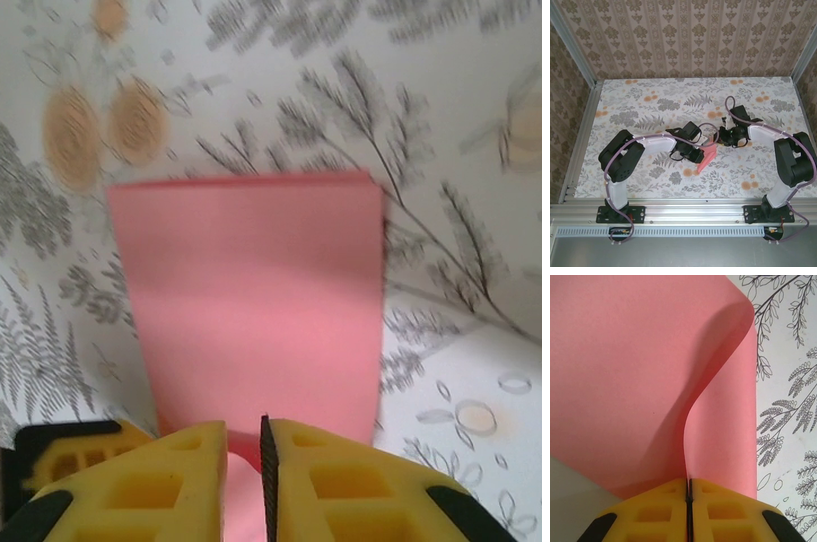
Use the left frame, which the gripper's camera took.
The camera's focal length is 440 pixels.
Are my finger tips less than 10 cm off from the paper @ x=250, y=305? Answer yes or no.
yes
